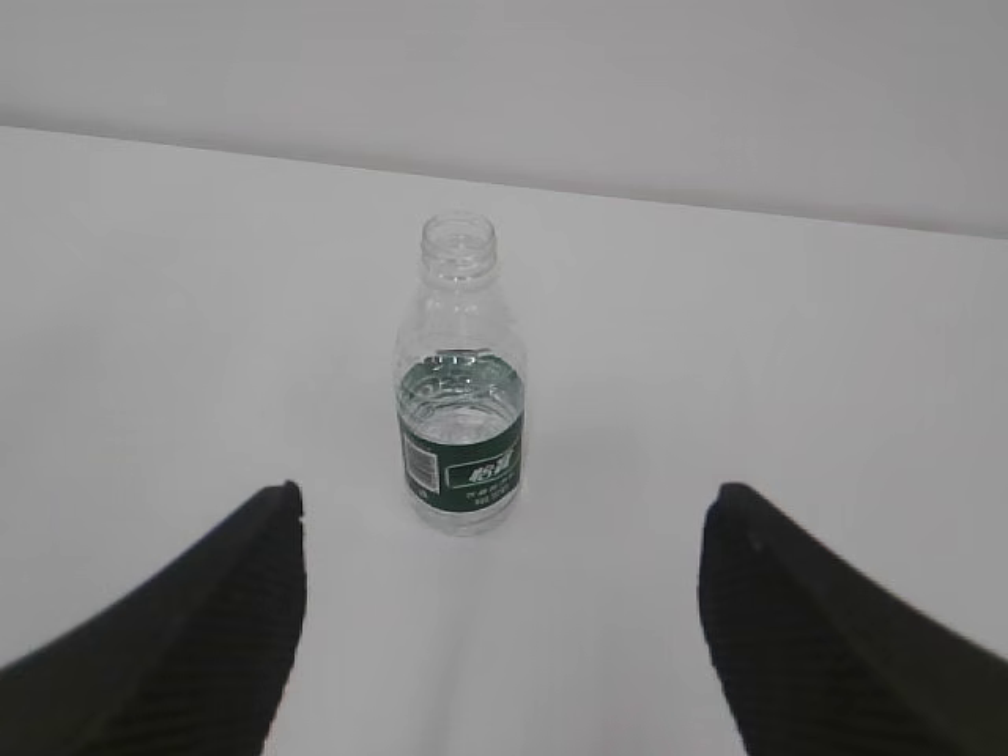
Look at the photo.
I'm curious how wide the bottle is. Measure in centimetres. Answer: Roughly 5.8 cm.
